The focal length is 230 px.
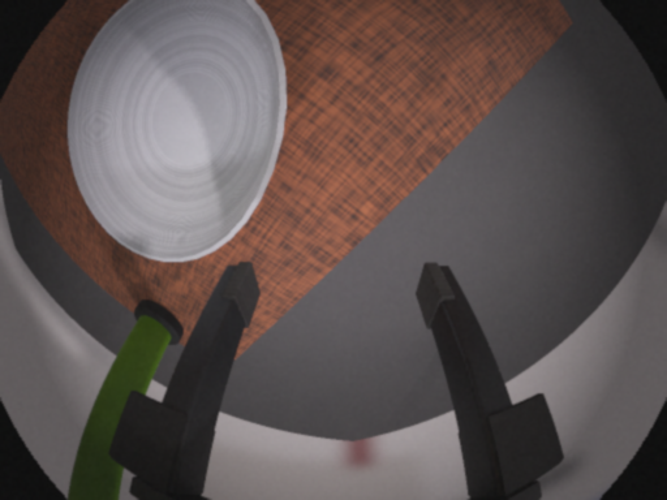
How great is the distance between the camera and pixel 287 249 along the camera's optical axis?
0.667 ft

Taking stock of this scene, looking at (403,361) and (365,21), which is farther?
(403,361)

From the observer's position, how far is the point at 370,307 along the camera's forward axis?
4.439ft

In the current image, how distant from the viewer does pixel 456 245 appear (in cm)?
110.4

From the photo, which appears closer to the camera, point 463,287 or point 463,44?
point 463,44

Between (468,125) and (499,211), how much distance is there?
1.163m

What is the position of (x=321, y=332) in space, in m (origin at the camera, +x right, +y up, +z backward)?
(-0.085, -0.570, -1.492)

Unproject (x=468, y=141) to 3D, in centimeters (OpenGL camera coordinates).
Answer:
(60.0, 48.4, -80.5)

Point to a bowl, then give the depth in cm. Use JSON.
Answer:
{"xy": [177, 123], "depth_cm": 13.2}

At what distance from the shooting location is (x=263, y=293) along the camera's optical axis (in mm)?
235

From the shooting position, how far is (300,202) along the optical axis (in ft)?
0.587

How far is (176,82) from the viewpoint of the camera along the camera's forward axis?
0.113 meters

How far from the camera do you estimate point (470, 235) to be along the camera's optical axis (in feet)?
3.504

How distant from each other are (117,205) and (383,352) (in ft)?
6.035

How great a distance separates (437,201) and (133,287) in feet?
3.630

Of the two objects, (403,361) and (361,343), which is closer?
(361,343)

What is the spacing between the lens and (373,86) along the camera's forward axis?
129 mm

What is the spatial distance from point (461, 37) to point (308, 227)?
0.686ft
